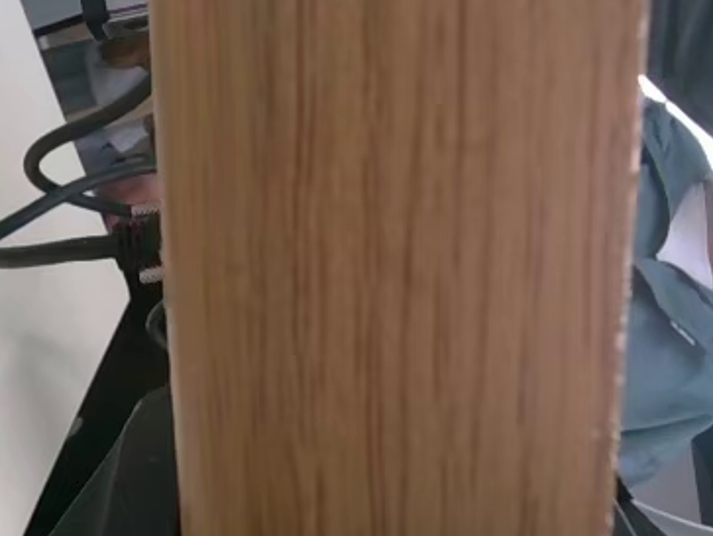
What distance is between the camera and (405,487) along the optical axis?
0.056 metres

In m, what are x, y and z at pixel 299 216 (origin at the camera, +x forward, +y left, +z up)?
(0.057, 0.004, 0.004)

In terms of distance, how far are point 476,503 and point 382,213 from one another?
22 mm

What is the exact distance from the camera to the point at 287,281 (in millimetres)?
57

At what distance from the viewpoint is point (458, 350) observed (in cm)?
5.7

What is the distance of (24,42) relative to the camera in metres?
0.510

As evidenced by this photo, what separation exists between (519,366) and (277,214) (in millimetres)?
21

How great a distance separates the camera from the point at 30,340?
15.09 inches

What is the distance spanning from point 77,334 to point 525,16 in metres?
0.442

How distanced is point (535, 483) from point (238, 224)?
0.095ft

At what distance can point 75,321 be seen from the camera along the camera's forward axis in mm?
460

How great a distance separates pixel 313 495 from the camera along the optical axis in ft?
0.184

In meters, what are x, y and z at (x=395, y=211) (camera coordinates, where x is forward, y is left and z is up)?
(0.058, -0.003, 0.004)

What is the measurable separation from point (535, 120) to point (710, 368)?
98.4 cm

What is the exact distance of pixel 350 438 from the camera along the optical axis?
0.056 meters

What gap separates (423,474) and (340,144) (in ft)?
0.082

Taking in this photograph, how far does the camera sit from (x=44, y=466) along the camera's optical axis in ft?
1.175

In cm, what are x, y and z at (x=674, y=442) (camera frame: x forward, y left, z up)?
(95.0, -37.2, -20.8)
